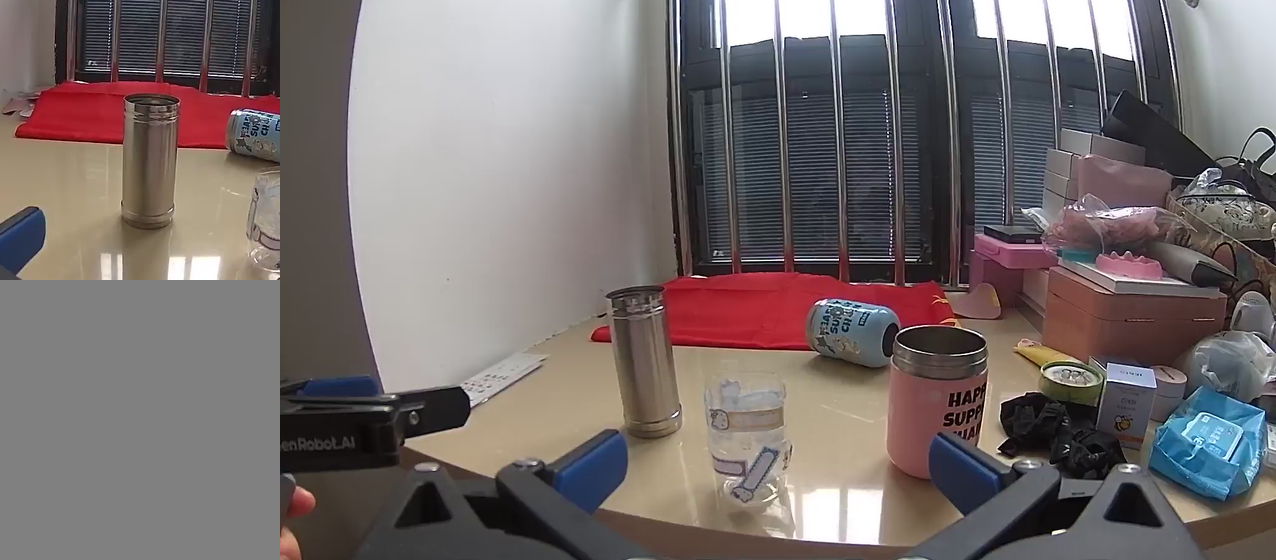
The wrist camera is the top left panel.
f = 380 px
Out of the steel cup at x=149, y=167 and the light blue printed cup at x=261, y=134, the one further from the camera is the light blue printed cup.
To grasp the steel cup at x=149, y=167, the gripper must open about 0.060 m.
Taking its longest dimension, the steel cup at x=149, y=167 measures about 0.158 m.
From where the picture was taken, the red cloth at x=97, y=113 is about 0.807 m away.
